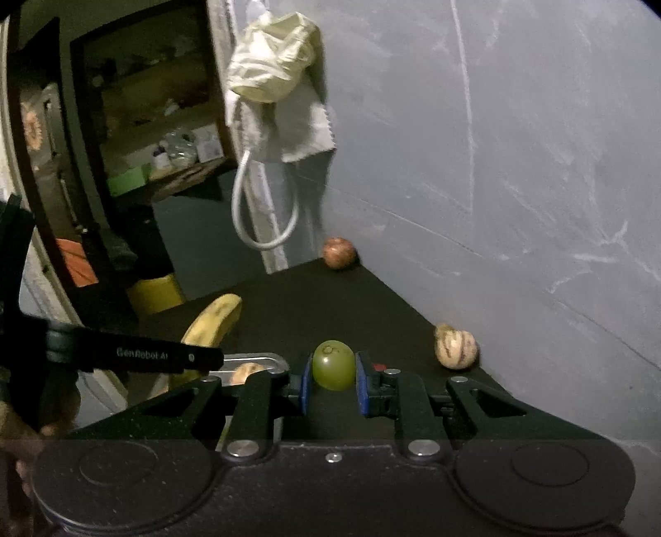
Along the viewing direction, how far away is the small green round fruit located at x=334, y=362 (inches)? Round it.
Approximately 5 in
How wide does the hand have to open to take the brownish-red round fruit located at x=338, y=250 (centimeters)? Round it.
Approximately 6 cm
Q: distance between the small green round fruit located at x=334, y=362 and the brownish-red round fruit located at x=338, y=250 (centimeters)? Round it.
Approximately 46 cm
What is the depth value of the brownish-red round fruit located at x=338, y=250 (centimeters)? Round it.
Approximately 59 cm
